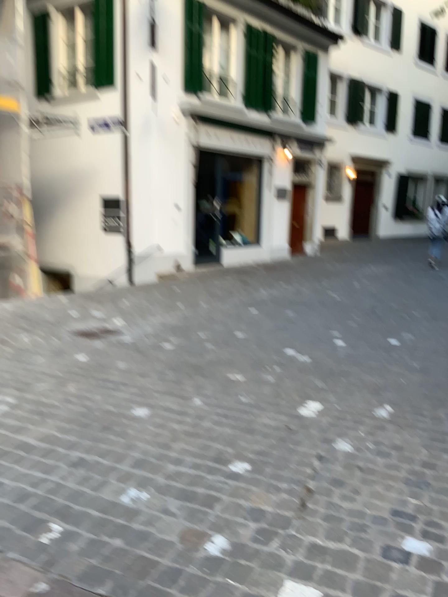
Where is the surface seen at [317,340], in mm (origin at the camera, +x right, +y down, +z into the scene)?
(894, 461, 4723)

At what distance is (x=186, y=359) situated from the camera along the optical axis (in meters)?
4.09

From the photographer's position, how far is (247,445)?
2.53 metres

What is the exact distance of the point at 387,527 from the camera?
1877 millimetres

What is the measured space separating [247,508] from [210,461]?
1.36ft

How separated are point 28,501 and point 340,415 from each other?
174 cm

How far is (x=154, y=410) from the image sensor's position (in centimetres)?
297

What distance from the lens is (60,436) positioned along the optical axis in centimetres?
262

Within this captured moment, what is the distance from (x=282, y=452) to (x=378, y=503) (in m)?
0.55

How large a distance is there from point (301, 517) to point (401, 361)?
2468mm

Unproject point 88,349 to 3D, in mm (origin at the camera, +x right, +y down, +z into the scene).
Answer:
(-1169, 504, 4332)

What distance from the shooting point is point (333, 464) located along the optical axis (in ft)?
7.71

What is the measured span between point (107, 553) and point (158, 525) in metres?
0.22

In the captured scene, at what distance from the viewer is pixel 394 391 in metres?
3.36

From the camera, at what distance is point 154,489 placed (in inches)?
83.7

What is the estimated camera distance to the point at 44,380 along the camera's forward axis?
11.5 feet

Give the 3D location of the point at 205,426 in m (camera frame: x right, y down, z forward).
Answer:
(-0.10, 0.75, 2.75)
